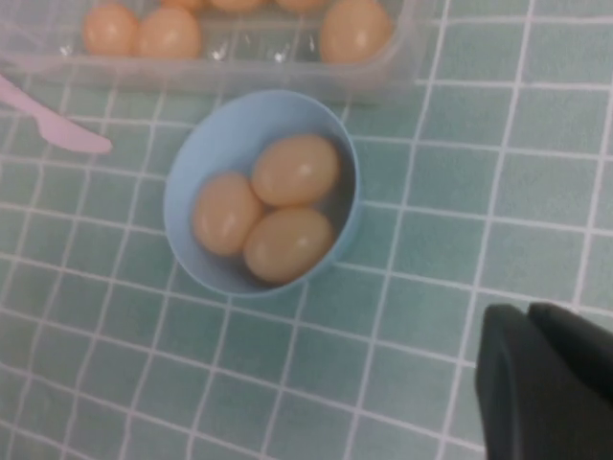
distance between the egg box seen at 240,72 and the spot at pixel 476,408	8.7 inches
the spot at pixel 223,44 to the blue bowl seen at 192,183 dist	4.6 inches
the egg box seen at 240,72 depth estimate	13.0 inches
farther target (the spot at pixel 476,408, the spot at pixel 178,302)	the spot at pixel 178,302
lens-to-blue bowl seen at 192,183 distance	14.0 inches
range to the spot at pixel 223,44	16.1 inches
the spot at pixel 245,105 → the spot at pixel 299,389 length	6.6 inches
